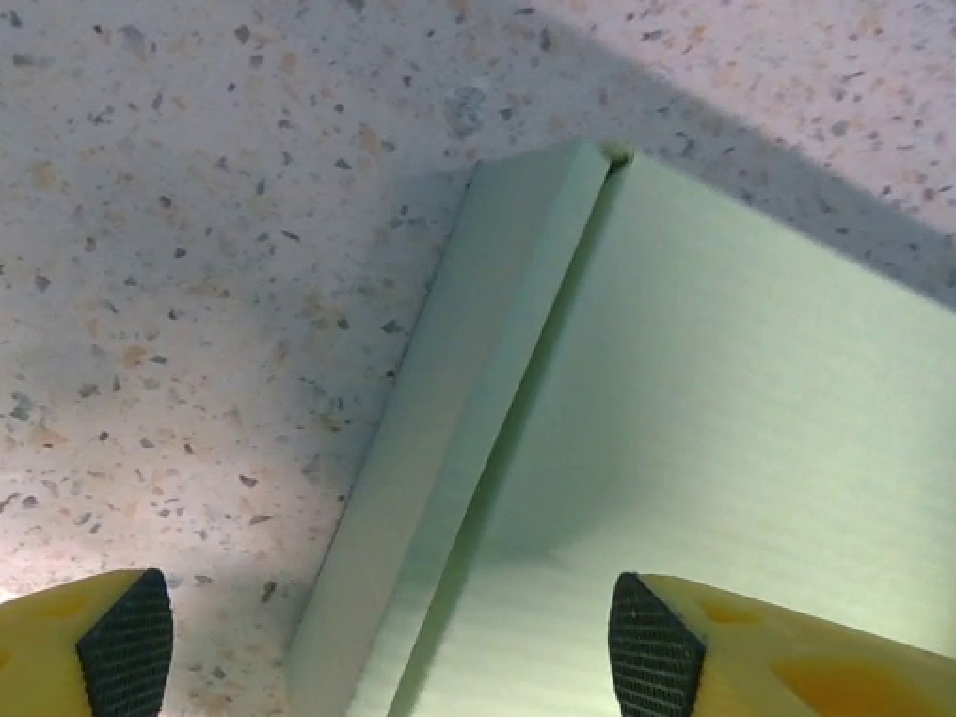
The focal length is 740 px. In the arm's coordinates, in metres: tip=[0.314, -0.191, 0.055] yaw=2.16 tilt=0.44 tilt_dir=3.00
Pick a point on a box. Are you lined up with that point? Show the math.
Box: pixel (701, 493)
Going straight down, the gripper lands at: (372, 581)
Error right in the image: about 0.048 m
Error up in the image: about 0.010 m
Image right, in the arm's axes = (cos(yaw), sin(yaw)) = (cos(2.16), sin(2.16)) = (-0.556, 0.831)
Image up, in the arm's axes = (-sin(yaw), cos(yaw)) = (-0.831, -0.556)
Move = error right * image right + error up * image up = 0.048 * (-0.556, 0.831) + 0.010 * (-0.831, -0.556) = (-0.035, 0.034) m
Target = tip + move = (0.314, -0.191) + (-0.035, 0.034) = (0.279, -0.157) m
Length of the move = sqrt((-0.035)^2 + 0.034^2) = 0.049 m
Lined up (within 0.02 m)? 0.049 >= 0.02, so no
